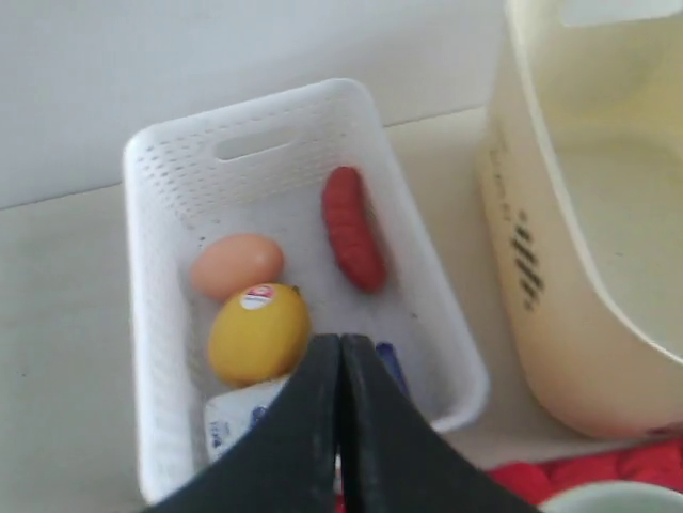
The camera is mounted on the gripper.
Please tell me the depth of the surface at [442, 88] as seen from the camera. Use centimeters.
39.8 centimeters
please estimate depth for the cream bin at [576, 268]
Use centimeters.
19.6 centimeters
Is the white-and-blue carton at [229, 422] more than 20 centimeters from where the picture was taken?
yes
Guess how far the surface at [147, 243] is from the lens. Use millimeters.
290 millimeters
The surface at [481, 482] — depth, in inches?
2.6 inches
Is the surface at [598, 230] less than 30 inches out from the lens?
yes
